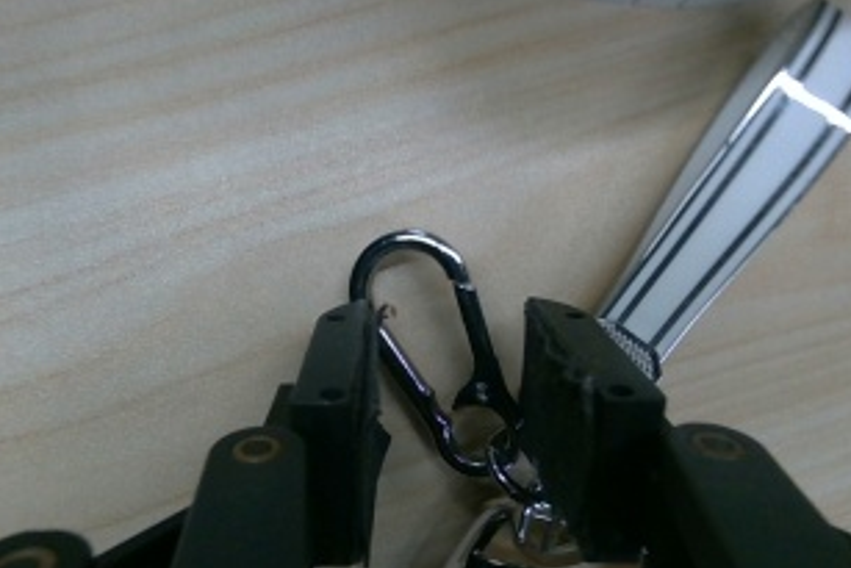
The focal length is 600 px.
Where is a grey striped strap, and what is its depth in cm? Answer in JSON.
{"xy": [760, 170], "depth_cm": 10.3}
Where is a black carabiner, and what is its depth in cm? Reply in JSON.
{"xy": [425, 339], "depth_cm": 11.2}
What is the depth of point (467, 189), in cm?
11.3
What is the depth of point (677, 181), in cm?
11.2
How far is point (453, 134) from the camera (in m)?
0.113
